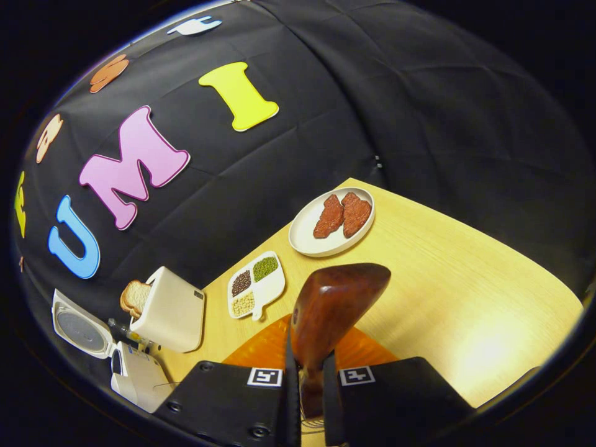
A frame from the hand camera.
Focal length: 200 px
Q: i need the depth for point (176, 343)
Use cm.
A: Close to 30.5 centimetres.
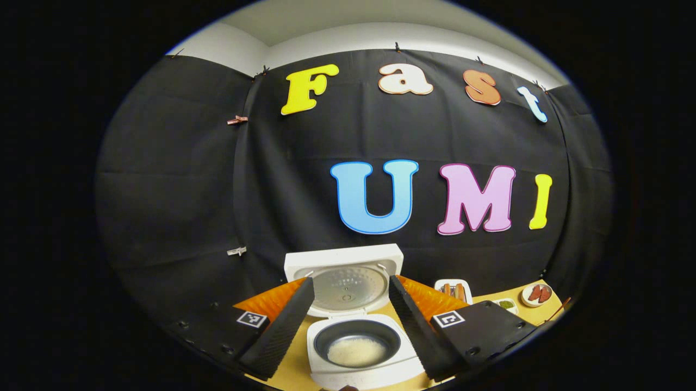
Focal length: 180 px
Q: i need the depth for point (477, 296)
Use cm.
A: Close to 49.4 centimetres.
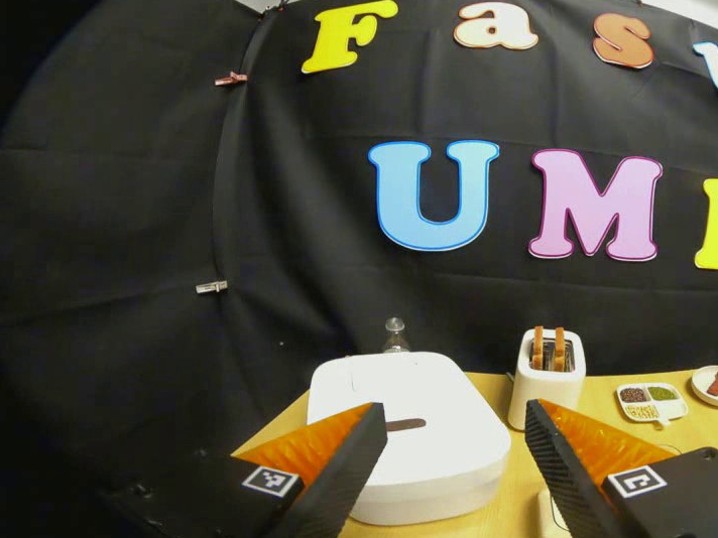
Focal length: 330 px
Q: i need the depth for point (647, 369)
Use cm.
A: Close to 57.9 centimetres.
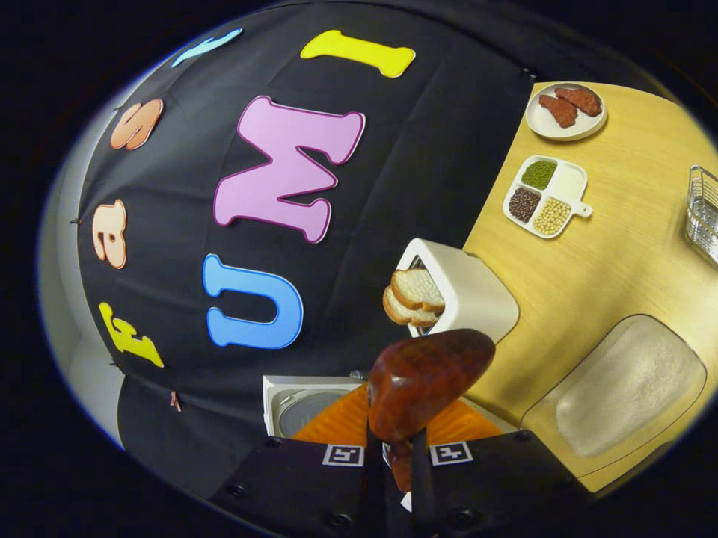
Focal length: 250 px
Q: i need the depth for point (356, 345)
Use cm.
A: Close to 71.3 centimetres.
